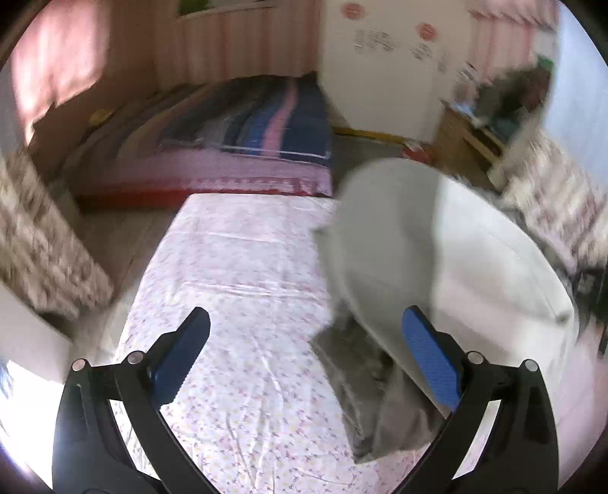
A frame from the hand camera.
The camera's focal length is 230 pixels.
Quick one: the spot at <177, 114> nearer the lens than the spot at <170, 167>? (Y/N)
N
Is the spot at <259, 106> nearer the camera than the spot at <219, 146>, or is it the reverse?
the spot at <219, 146>
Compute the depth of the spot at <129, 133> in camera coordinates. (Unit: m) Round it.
1.1 m
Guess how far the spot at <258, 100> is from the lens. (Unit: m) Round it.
1.5 m
